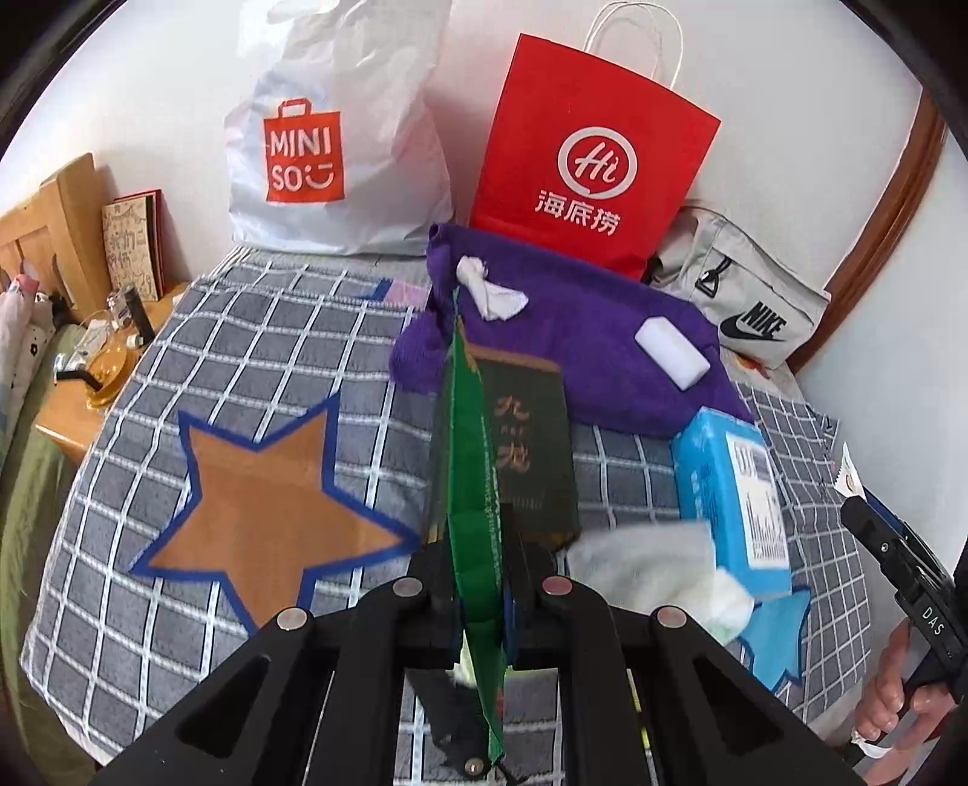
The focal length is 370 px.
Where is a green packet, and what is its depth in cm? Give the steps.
Position in the image: (472, 476)
Endpoints: (450, 540), (500, 537)
Span in the image = √((500 - 450)² + (540 - 537)²) = 50 px
Actual span ≈ 1.1 cm
Distance = focal length · actual span / span in the image = 370 · 1.1 / 50 = 8.1 cm
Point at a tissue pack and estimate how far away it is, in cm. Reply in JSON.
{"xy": [724, 473], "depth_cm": 23.5}
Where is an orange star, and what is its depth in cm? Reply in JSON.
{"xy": [267, 522], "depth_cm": 19.5}
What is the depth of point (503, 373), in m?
0.227
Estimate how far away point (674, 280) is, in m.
0.429
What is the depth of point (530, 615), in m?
0.069
